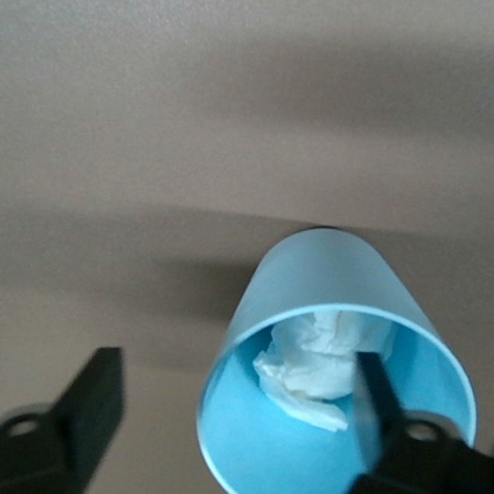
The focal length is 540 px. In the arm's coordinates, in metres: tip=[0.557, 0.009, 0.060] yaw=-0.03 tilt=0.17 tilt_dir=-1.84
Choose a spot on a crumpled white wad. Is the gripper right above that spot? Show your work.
Crumpled white wad: pixel (309, 368)
Spot straight below the gripper: (246, 341)
Gap right in the image ≈ 0.022 m
Gap up in the image ≈ -0.005 m
Image right, in the arm's axes = (cos(yaw), sin(yaw)) = (cos(-0.03), sin(-0.03)) = (1.000, -0.030)
Image up, in the arm's axes = (-sin(yaw), cos(yaw)) = (0.030, 1.000)
Move = gap right × image right + gap up × image up = 0.022 × (1.000, -0.030) + (-0.005) × (0.030, 1.000) = (0.022, -0.006) m
New position = tip + move = (0.557, 0.009) + (0.022, -0.006) = (0.579, 0.003) m
Length of the move = √(0.022² + (-0.006)²) = 0.023 m
Lined up (within 0.02 m)? 0.023 ≥ 0.02, so no
